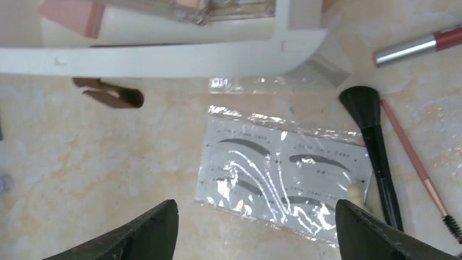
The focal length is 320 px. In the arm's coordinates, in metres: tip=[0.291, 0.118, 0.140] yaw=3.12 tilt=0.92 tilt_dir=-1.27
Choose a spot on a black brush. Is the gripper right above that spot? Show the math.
Black brush: pixel (359, 98)
Going straight down, the gripper lands at: (316, 186)
Gap right in the image ~ 0.035 m
Gap up in the image ~ 0.068 m
Image right, in the arm's axes = (cos(yaw), sin(yaw)) = (cos(3.12), sin(3.12)) = (-1.000, 0.022)
Image up, in the arm's axes = (-sin(yaw), cos(yaw)) = (-0.022, -1.000)
Move = gap right * image right + gap up * image up = 0.035 * (-1.000, 0.022) + 0.068 * (-0.022, -1.000) = (-0.036, -0.067) m
Target = tip + move = (0.291, 0.118) + (-0.036, -0.067) = (0.255, 0.051) m
Distance to move = sqrt((-0.036)**2 + (-0.067)**2) = 0.076 m
Lined up (within 0.02 m)? 0.076 >= 0.02, so no
